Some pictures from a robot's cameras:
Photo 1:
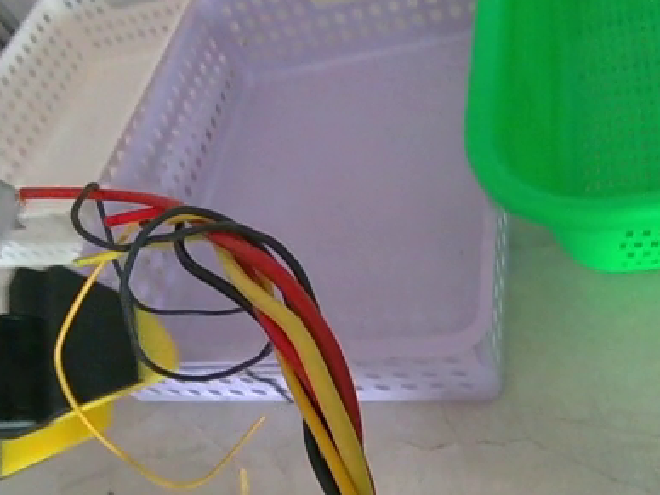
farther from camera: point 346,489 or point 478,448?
Point 478,448.
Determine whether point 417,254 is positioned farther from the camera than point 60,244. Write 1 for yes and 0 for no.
0
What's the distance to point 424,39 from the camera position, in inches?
Approx. 21.3 inches.
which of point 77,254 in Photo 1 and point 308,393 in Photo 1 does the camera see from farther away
Point 77,254 in Photo 1.
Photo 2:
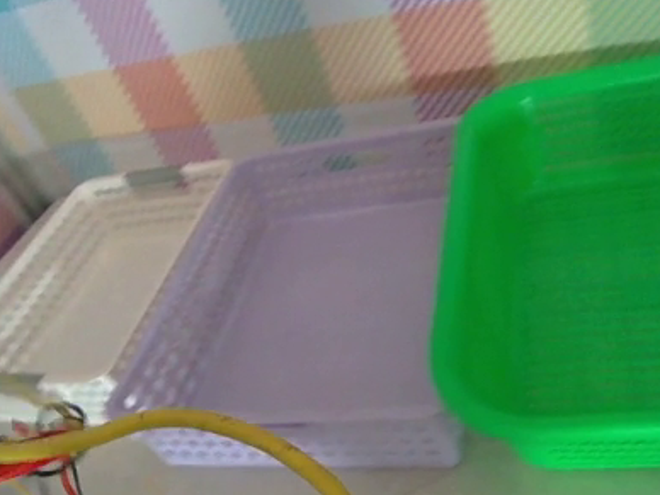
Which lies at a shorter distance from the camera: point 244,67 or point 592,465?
Point 592,465.
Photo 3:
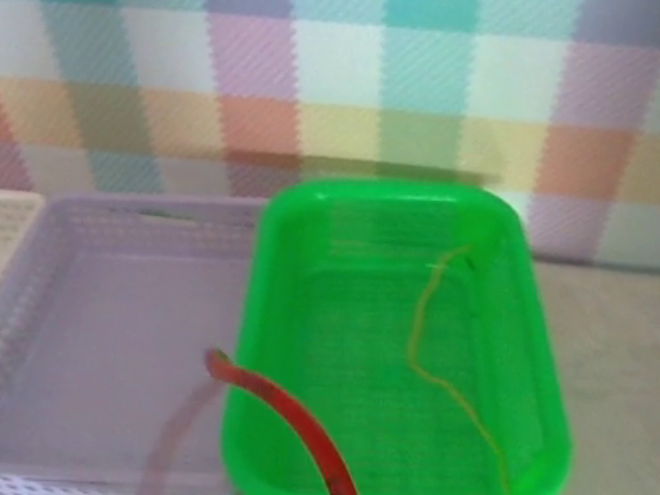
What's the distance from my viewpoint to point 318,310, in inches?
Approx. 28.0 inches.
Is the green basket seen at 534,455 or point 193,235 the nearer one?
The green basket seen at 534,455.
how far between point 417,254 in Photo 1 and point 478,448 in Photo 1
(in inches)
Approx. 5.2 inches.
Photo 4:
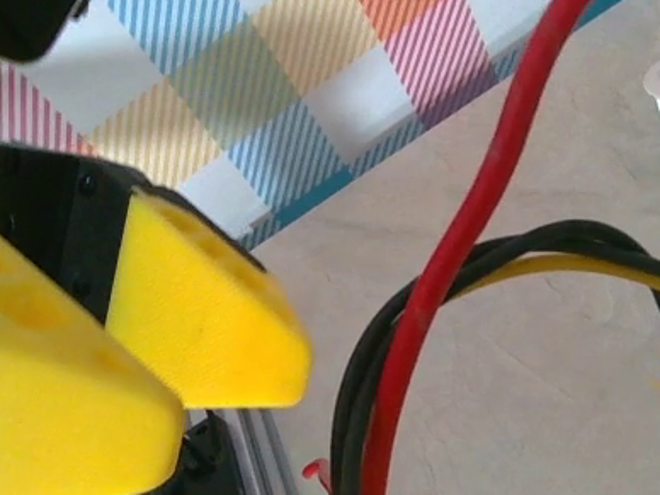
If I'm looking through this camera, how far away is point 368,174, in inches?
Approx. 24.6 inches.
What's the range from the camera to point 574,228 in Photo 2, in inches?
Approx. 22.7 inches.
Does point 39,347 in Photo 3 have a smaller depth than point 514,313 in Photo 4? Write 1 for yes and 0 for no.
0
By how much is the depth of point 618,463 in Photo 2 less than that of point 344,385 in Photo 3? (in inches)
9.9 inches.
